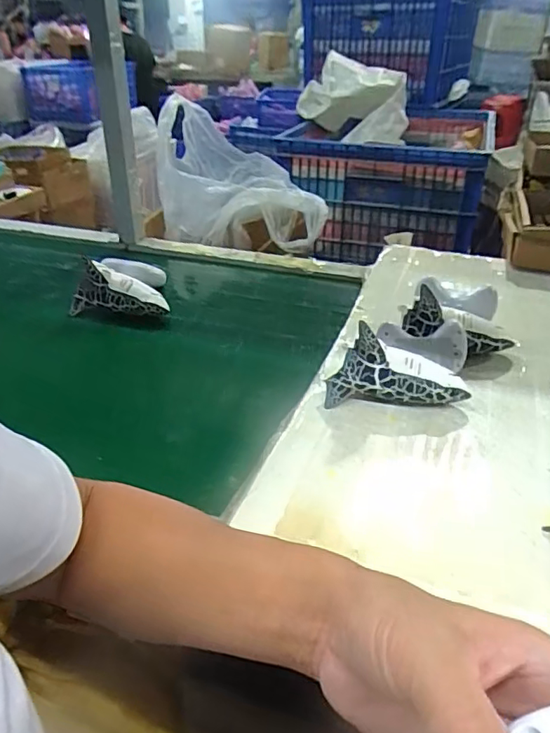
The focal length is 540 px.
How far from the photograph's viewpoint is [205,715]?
79.6cm

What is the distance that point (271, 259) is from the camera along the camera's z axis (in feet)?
3.562

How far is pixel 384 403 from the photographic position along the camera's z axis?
2.184ft

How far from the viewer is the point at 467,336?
28.54 inches

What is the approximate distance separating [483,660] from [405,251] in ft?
3.052

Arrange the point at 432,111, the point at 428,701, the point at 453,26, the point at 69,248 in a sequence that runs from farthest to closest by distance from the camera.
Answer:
the point at 432,111
the point at 453,26
the point at 69,248
the point at 428,701

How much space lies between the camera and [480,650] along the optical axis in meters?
0.228

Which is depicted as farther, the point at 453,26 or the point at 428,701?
the point at 453,26

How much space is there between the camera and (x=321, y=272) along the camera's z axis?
1037 mm

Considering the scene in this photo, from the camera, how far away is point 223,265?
3.624 feet

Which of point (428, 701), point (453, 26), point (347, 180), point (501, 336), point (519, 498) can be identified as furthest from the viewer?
point (453, 26)

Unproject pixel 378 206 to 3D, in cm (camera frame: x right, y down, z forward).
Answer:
(32.8, -50.9, 172.7)

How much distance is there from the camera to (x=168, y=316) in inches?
34.15

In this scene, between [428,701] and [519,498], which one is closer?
[428,701]

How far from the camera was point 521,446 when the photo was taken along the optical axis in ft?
1.947

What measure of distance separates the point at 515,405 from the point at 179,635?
1.590 feet

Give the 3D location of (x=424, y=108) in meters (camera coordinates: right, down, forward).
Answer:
(0.680, -1.176, 2.483)

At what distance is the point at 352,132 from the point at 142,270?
57.37 inches

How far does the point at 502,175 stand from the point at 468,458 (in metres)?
1.965

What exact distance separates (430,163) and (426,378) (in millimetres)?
1153

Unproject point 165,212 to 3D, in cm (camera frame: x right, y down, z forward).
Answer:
(-25.7, -36.0, 127.3)

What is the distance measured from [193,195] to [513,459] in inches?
36.95

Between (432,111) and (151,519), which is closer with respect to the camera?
(151,519)
